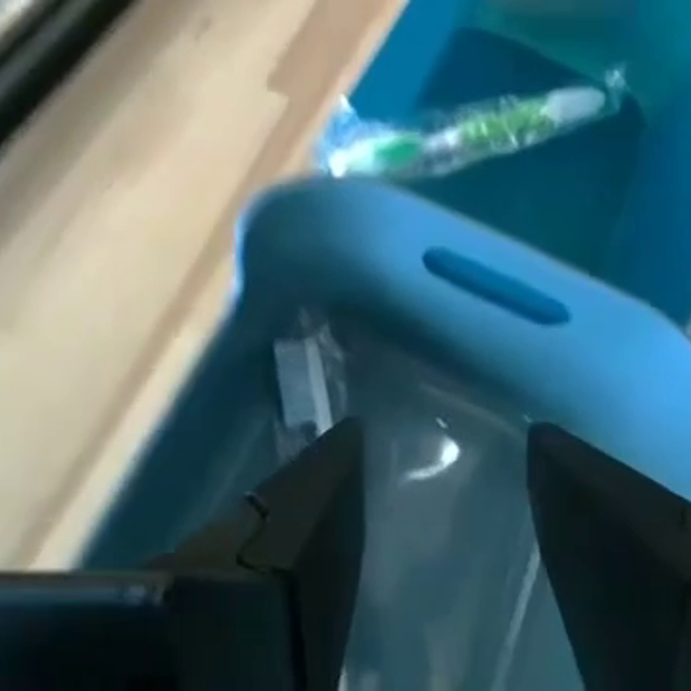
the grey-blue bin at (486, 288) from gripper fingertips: 9cm.
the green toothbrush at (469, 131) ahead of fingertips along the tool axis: 14cm.
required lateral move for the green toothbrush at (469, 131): Right.
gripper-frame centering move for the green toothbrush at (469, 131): Right: 2cm, up: 5cm.
